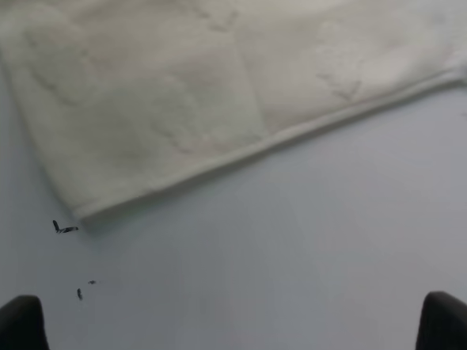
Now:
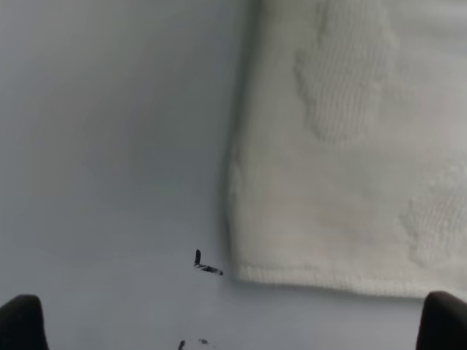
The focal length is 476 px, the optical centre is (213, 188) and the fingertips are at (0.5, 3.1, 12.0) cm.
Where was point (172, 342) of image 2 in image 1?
[70, 294]
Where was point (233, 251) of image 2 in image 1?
[66, 206]
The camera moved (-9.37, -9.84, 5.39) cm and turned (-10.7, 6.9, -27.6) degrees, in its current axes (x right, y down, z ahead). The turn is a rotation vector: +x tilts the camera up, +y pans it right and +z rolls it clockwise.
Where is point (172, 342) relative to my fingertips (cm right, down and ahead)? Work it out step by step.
In image 1: (70, 294)
Lens distortion: small
Corrected for the turn = (70, 294) rotated by (10.7, -6.9, 27.6) degrees = (-5, 115)
Disparity in y = 115 - 342 = -227 px
Pixels from centre = 115 - 188 = -73 px
Depth = (focal length * move down - pixels from centre * move ahead) / disparity = (476 * (-9.84) - (-73) * 5.39) / (-227) = (-4683.84 - (-393.47)) / (-227) = -4290.37 / (-227) = 18.9 cm
Right of the camera = (x - centre x) * depth / focal length = (172 - 213) * 18.9 / 476 = -1.6 cm
Down from the camera = (y - centre y) * depth / focal length = (342 - 188) * 18.9 / 476 = 6.1 cm
From the fingertips = (right, down, depth) - fingertips = (-1.6, 6.1, 18.9) - (0.5, 3.1, 12.0) = (-2.1, 3.0, 6.9) cm
Between the fingers? no
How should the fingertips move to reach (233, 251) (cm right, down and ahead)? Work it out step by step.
In image 1: (66, 206)
Lens distortion: small
Corrected for the turn = (66, 206) rotated by (10.7, -6.9, 27.6) degrees = (29, 29)
Disparity in y = 29 - 251 = -222 px
Pixels from centre = 29 - 188 = -159 px
Depth = (focal length * move down - pixels from centre * move ahead) / disparity = (476 * (-9.84) - (-159) * 5.39) / (-222) = (-4683.84 - (-857.01)) / (-222) = -3826.83 / (-222) = 17.2 cm
Right of the camera = (x - centre x) * depth / focal length = (233 - 213) * 17.2 / 476 = 0.7 cm
Down from the camera = (y - centre y) * depth / focal length = (251 - 188) * 17.2 / 476 = 2.3 cm
From the fingertips = (right, down, depth) - fingertips = (0.7, 2.3, 17.2) - (0.5, 3.1, 12.0) = (0.2, -0.8, 5.2) cm
Between the fingers? no
